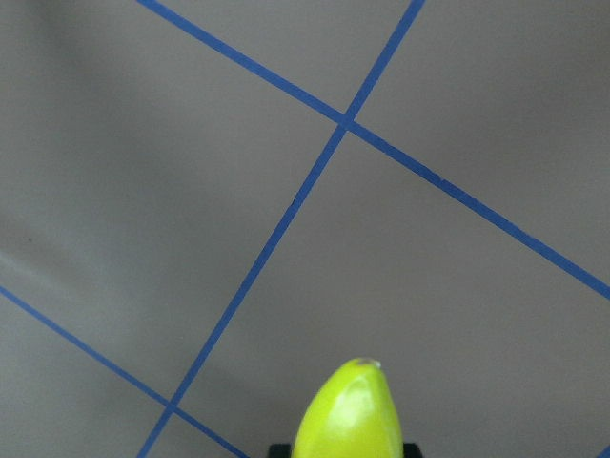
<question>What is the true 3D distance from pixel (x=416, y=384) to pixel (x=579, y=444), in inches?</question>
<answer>Roughly 6.7 inches.</answer>
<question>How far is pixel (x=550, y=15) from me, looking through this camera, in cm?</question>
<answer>Around 35.8 centimeters.</answer>
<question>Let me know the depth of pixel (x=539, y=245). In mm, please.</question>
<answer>Roughly 403 millimeters from the viewpoint.</answer>
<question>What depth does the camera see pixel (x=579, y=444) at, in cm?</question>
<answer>44.0 centimeters from the camera.</answer>
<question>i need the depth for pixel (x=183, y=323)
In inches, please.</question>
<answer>The camera is 19.9 inches from pixel (x=183, y=323).</answer>
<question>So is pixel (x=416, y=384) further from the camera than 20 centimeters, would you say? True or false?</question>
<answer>true</answer>
